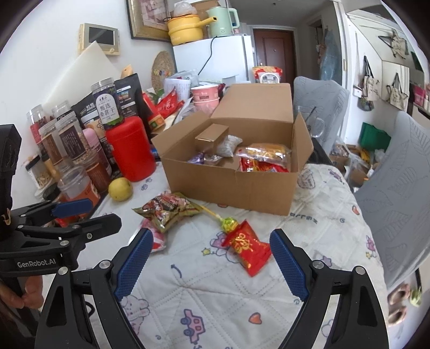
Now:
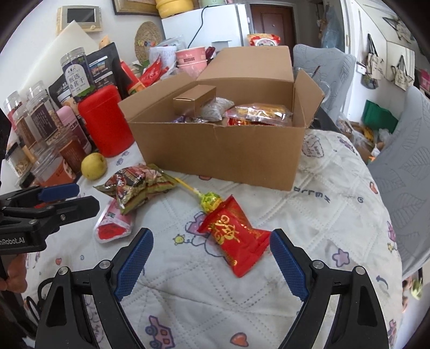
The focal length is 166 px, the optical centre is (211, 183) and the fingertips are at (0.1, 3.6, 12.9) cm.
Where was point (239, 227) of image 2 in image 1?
[252, 241]
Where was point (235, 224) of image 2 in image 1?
[249, 239]
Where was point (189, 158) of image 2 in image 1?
[210, 191]
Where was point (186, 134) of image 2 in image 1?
[212, 173]
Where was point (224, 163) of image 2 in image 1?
[239, 195]
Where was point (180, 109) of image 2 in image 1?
[200, 147]
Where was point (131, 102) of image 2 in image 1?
[161, 139]
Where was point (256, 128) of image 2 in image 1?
[264, 173]
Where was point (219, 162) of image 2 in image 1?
[235, 195]
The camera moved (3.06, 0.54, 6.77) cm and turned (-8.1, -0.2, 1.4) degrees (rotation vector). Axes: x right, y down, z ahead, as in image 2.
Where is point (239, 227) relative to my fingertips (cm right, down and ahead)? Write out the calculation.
In image 1: (252, 241)
Lens distortion: too large to triangulate
Depth by eye ≈ 14.3 cm
Right of the camera ≈ 2.5 cm
Down from the camera ≈ 4.0 cm
From the fingertips = (right, down, depth) − fingertips = (2.5, 4.0, 14.3) − (0.1, 3.6, 12.9) = (2.4, 0.4, 1.4) cm
Between the fingers? maybe
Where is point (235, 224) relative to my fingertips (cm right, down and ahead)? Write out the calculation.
In image 1: (249, 239)
Lens distortion: too large to triangulate
Depth by eye ≈ 14.5 cm
Right of the camera ≈ 2.2 cm
Down from the camera ≈ 3.7 cm
From the fingertips = (right, down, depth) − fingertips = (2.2, 3.7, 14.5) − (0.1, 3.6, 12.9) = (2.1, 0.1, 1.6) cm
Between the fingers? no
